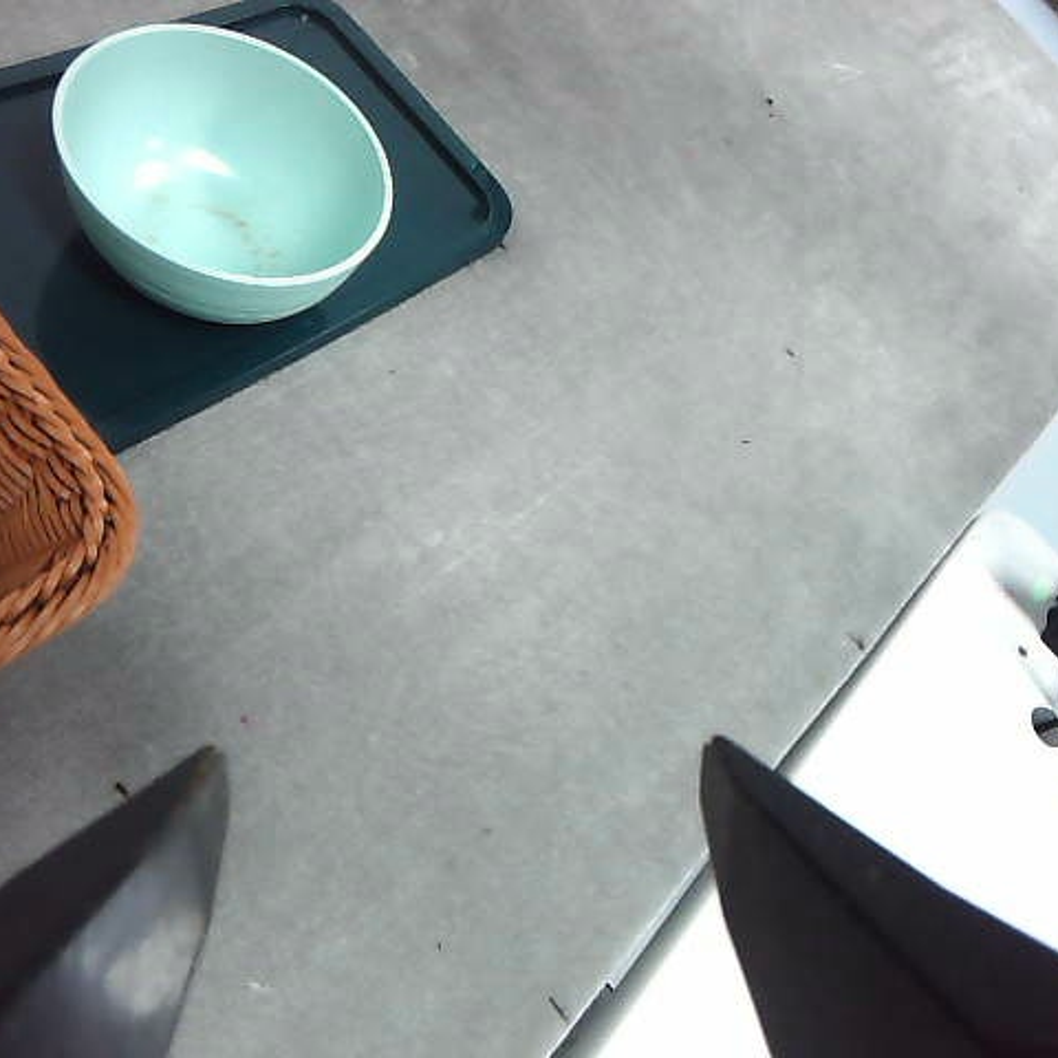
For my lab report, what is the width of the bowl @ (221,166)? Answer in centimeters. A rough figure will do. 12cm.
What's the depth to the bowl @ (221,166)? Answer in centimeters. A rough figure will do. 42cm.
